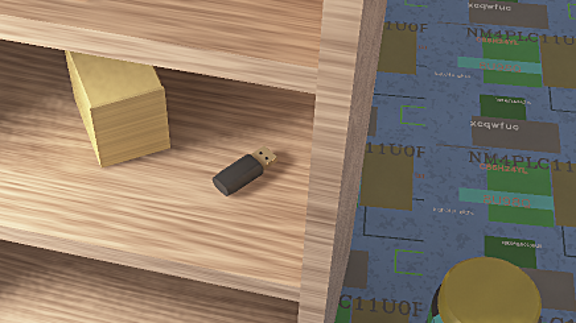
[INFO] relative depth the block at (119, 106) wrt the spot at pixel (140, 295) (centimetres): -16.6
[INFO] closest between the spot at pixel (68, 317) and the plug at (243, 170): plug at (243, 170)
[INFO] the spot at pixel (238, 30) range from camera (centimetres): 39.3
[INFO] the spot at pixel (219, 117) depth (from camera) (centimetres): 58.2
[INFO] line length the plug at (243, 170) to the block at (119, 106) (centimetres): 8.0
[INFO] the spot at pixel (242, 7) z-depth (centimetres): 40.3
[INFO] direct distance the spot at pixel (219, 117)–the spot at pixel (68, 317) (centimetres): 20.4
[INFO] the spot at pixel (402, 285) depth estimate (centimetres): 71.8
